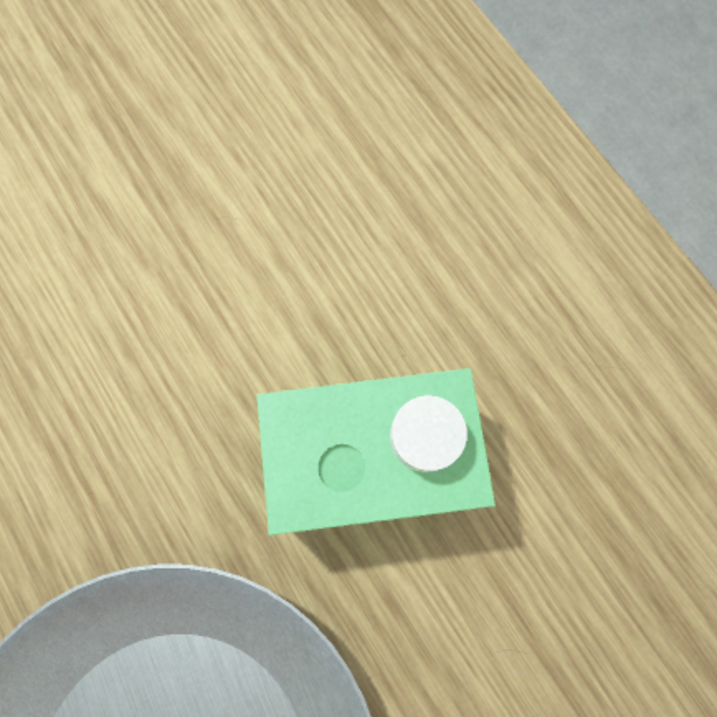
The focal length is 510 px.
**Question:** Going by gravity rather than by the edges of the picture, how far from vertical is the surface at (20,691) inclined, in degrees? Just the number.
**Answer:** 64

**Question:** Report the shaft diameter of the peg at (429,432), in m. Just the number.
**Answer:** 0.032

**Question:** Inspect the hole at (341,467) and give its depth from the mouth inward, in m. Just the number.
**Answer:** 0.004

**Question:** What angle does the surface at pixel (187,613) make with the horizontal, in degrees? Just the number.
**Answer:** 22

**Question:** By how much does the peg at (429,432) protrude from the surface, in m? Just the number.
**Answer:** 0.016

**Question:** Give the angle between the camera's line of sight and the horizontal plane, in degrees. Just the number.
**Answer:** 74

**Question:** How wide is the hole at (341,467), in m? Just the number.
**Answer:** 0.022

